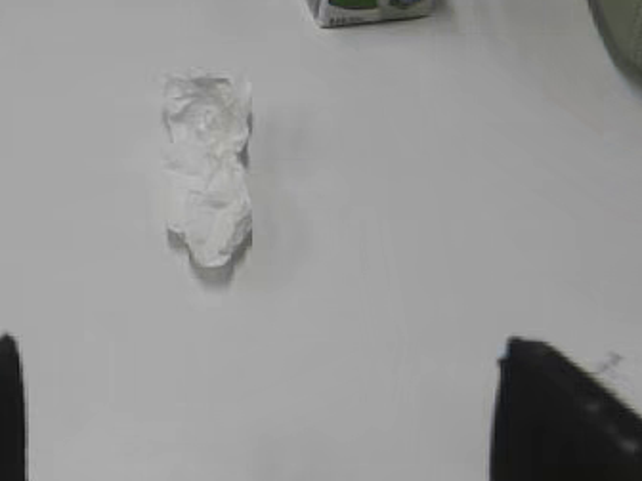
Query: How far into the scene is the spot at <318, 94>, counting from the camera, in cm? Number only.
Result: 45.4
Query: what is distance between the spot at <318, 94> and the spot at <207, 149>
Answer in cm. Number only.
Result: 8.0
Query: If I'm looking through this camera, how far away is the spot at <94, 455>, in cm? Number only.
Result: 33.5
